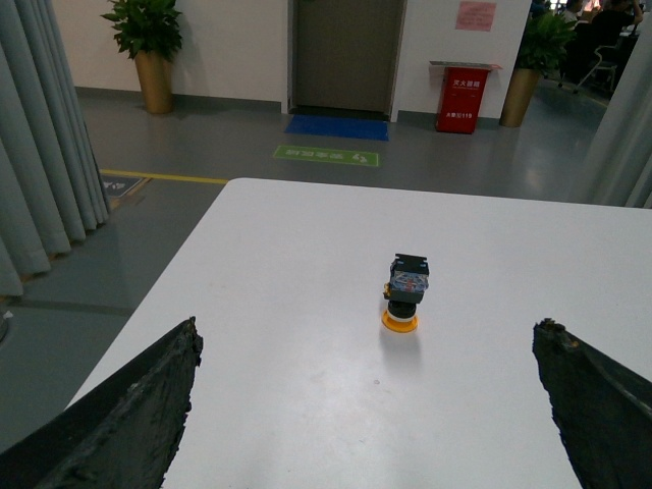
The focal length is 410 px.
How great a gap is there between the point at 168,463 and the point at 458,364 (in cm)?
34.1

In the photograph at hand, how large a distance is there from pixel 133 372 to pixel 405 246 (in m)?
0.523

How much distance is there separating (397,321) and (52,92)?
4.988 ft

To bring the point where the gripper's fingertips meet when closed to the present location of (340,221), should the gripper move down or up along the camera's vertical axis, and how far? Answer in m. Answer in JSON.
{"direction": "up", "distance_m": 0.067}

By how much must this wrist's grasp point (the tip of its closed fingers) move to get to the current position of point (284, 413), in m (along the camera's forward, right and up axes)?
(0.224, -0.042, -0.109)

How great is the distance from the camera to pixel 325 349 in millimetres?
390

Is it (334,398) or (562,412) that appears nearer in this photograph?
(562,412)

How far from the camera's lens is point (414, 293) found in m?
0.394

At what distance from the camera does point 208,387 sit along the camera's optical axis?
345mm

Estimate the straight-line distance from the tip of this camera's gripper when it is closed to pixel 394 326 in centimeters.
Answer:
32.9

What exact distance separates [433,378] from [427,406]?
34mm

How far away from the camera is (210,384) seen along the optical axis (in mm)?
347

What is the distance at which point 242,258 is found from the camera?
53.0 centimetres

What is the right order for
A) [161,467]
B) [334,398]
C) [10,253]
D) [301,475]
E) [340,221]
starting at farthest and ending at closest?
[10,253] > [340,221] > [334,398] > [301,475] > [161,467]

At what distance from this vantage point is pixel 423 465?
0.962 feet

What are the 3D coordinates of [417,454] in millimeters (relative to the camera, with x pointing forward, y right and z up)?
(300, 68, -151)

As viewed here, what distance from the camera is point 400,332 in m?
0.416

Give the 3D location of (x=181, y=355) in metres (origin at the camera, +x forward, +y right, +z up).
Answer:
(0.089, -0.031, -0.023)

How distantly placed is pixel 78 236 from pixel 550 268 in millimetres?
1726

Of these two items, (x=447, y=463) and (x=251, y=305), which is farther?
(x=251, y=305)

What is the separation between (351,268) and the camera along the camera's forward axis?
52.1cm

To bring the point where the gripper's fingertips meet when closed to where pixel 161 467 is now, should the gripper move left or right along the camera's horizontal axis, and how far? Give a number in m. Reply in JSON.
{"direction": "left", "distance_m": 0.043}

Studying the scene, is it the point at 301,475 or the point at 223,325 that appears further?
the point at 223,325

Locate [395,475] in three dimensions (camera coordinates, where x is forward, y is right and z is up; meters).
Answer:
(0.285, 0.049, -0.158)

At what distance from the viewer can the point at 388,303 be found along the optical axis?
41.8cm

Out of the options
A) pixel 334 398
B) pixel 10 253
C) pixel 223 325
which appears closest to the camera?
pixel 334 398
